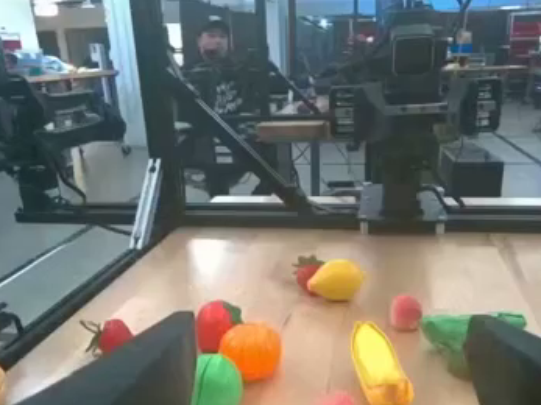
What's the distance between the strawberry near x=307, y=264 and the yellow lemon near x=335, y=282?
0.051 m
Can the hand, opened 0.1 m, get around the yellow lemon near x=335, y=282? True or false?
True
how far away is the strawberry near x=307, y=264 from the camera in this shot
0.567 m
